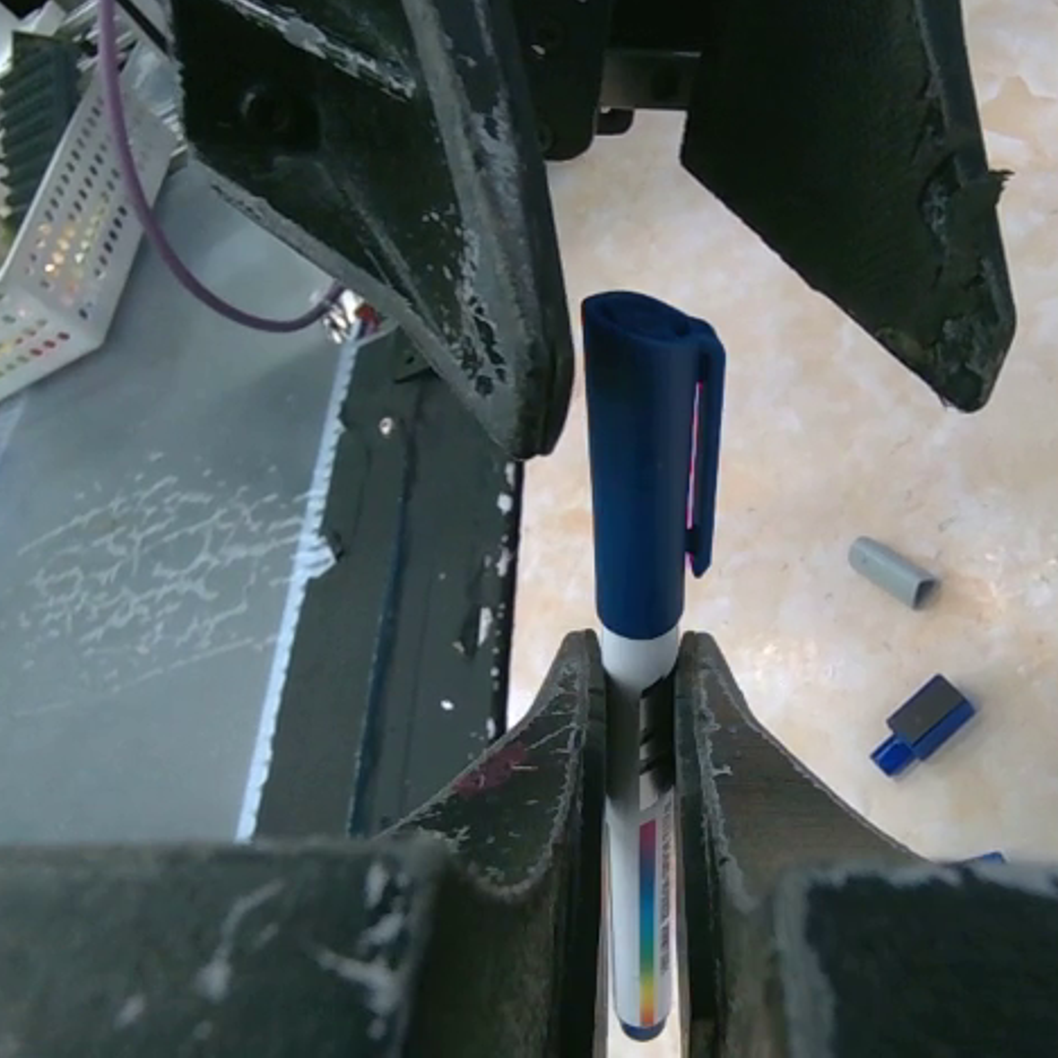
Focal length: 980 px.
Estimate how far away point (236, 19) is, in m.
0.119
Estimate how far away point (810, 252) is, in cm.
12.5
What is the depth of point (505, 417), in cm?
9.6
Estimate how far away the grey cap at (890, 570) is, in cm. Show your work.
Physical size ~ 3.2 cm
Opposite edges: (851, 544), (932, 598)
Size in pixels = sqrt((932 - 851)**2 + (598 - 544)**2) = 97 px
Depth = focal length * physical size / size in pixels = 980 * 3.2 / 97 = 32.3 cm
